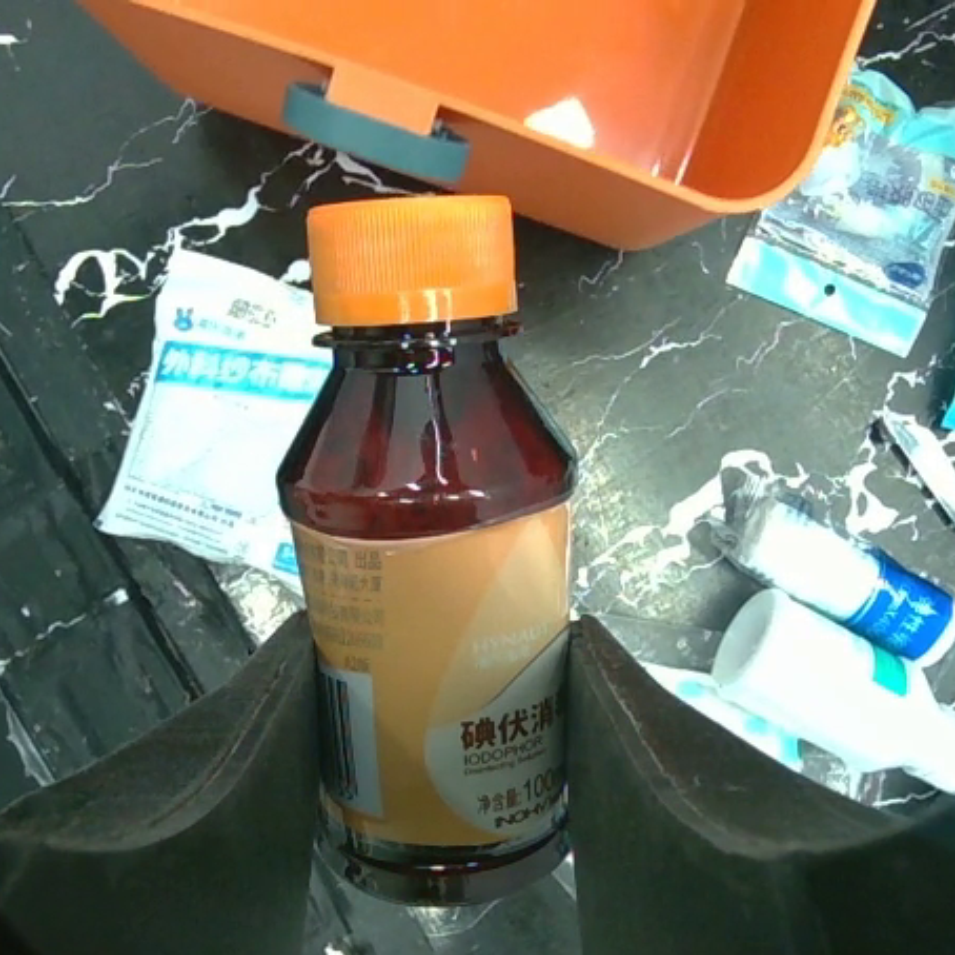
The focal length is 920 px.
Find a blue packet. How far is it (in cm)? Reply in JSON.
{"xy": [838, 257], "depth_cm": 36.4}
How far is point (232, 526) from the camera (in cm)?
34.1
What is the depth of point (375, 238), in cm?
11.5
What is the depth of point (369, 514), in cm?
11.7
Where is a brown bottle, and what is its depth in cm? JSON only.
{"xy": [428, 463], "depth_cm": 11.6}
